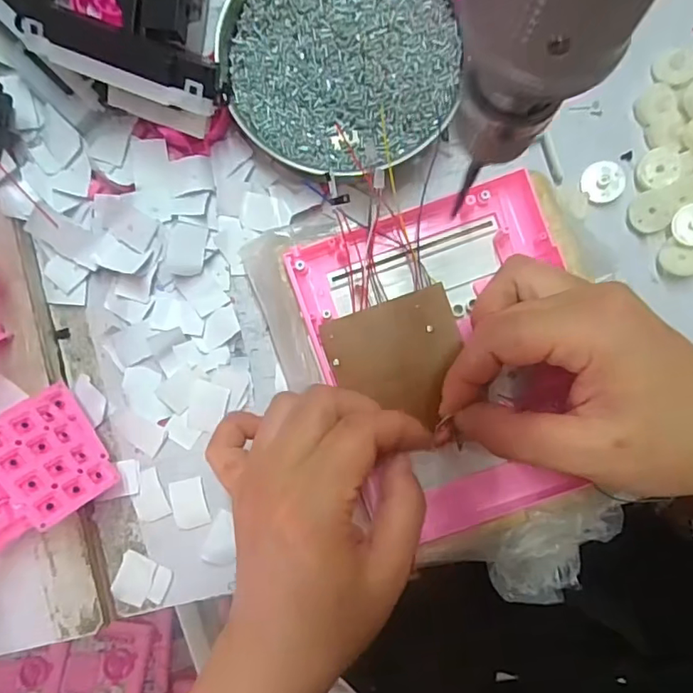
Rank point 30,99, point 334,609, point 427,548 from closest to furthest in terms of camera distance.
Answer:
point 334,609 → point 427,548 → point 30,99

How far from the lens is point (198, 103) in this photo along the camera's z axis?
0.928ft

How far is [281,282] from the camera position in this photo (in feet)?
0.949

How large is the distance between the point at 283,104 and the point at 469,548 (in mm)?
269

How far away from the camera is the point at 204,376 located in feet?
1.030

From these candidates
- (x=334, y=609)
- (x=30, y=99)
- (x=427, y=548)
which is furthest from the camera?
(x=30, y=99)

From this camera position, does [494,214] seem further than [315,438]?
Yes

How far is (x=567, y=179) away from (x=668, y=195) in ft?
0.182

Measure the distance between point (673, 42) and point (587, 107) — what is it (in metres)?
0.062

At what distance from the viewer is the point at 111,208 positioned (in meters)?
0.313

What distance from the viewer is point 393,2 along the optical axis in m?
0.325

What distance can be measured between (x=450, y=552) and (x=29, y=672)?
3.108ft

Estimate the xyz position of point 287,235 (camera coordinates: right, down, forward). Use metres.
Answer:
(-0.032, -0.059, 0.300)

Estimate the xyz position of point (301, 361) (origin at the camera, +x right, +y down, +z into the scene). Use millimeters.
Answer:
(-24, 8, 289)

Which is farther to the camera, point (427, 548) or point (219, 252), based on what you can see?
point (219, 252)

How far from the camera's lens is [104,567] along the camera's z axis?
0.311m

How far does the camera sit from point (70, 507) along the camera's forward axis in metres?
0.271

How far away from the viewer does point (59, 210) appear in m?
0.318

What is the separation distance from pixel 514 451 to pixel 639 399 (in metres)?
0.051

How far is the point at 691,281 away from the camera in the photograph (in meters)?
0.317

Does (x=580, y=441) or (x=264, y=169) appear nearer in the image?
(x=580, y=441)

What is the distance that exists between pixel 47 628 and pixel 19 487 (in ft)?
0.317

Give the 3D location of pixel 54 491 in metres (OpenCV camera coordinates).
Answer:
(-0.147, 0.073, 0.270)
